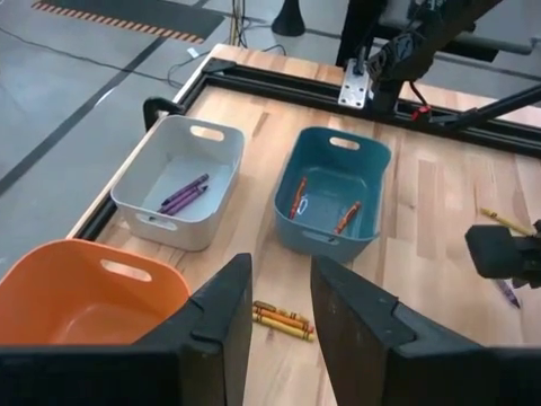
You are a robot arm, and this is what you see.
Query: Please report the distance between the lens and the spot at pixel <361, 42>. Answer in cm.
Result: 96.4 cm
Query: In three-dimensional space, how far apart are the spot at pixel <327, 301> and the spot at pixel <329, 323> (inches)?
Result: 0.2 in
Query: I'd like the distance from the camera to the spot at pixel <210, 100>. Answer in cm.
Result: 74.4 cm
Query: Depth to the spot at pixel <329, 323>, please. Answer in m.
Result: 0.089 m
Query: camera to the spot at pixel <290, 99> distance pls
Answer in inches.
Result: 29.9 in
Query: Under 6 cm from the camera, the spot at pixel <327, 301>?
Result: No
